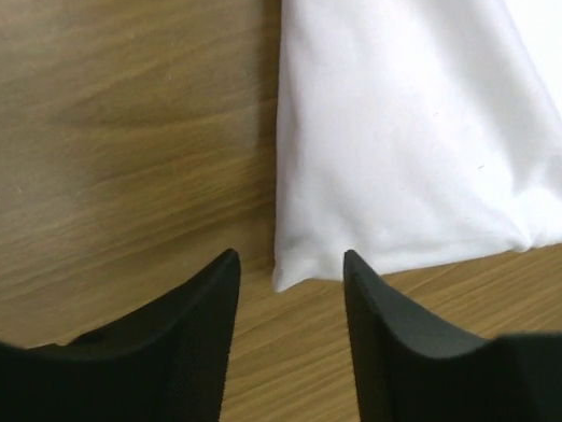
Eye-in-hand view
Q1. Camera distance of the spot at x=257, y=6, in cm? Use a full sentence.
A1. The distance between the lens and the spot at x=257, y=6 is 14.5cm.

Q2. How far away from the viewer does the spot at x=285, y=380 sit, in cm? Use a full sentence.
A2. The range from the camera to the spot at x=285, y=380 is 22.7cm.

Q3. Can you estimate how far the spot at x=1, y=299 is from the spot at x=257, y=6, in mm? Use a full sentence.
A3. Between the spot at x=257, y=6 and the spot at x=1, y=299, the distance is 141mm.

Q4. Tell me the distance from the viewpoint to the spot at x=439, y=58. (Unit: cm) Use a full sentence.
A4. Relative to the camera, the spot at x=439, y=58 sits at a depth of 15.8cm.

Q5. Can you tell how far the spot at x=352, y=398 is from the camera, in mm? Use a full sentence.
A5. The spot at x=352, y=398 has a depth from the camera of 252mm.

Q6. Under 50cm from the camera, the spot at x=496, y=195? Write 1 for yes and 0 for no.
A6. 1

